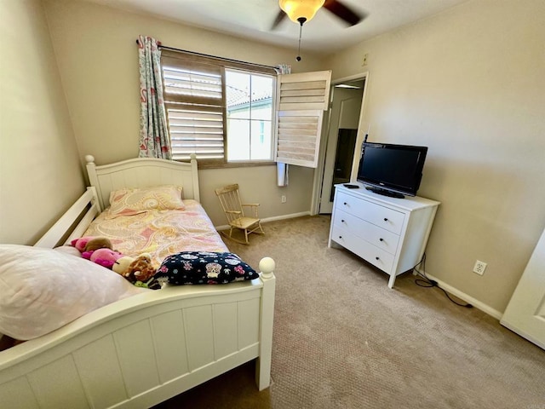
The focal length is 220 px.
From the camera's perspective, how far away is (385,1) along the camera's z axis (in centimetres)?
183

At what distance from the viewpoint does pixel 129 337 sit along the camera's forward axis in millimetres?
812

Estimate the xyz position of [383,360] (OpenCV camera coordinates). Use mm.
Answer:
(732, 1023, 1455)

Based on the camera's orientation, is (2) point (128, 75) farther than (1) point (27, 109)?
Yes

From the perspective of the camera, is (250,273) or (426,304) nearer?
(250,273)

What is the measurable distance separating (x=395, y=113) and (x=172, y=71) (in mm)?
2496

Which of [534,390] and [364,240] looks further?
[364,240]

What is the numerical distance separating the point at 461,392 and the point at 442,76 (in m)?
2.42

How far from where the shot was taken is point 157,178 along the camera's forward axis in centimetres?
255

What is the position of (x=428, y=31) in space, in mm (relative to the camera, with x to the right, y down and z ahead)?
(1460, -1619, 2064)

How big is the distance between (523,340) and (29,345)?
2.79 metres

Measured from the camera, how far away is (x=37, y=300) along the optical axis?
62 cm

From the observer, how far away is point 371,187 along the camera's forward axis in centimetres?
252

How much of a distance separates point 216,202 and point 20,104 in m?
1.97

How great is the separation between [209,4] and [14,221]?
219 centimetres

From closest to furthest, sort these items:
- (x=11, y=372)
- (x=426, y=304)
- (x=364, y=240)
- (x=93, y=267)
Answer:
(x=11, y=372), (x=93, y=267), (x=426, y=304), (x=364, y=240)

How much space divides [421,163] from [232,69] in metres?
2.35

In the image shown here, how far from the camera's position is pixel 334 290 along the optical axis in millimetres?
2076

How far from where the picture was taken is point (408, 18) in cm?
210

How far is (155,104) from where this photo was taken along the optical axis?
2.37 metres

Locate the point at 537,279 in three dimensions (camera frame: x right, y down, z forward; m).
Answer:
(1.86, 0.53, 1.55)

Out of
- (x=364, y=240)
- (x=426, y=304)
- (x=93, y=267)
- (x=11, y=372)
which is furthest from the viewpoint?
(x=364, y=240)

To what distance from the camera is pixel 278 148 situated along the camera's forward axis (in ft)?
10.6
